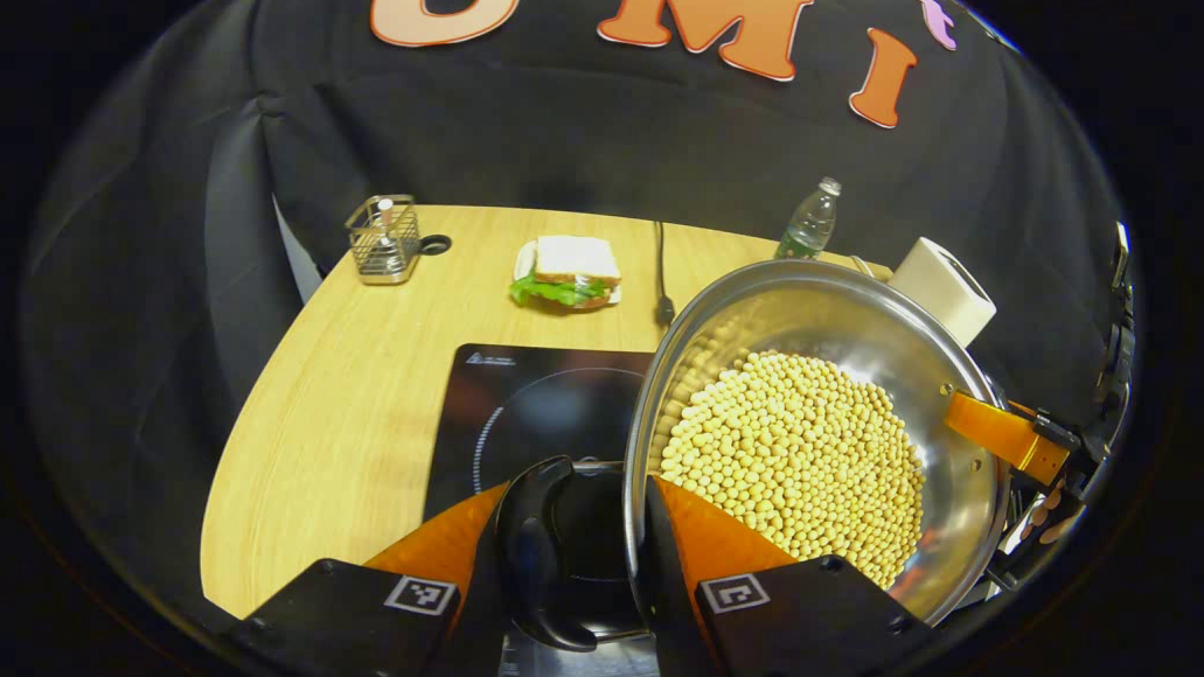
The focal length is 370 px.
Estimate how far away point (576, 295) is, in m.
0.435
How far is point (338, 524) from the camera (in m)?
0.216
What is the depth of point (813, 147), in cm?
50.6
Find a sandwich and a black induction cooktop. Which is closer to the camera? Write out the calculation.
Sandwich: at (572, 277), depth ~ 44.2 cm
Black induction cooktop: at (542, 402), depth ~ 29.7 cm
Depths: 29.7 < 44.2
Answer: black induction cooktop
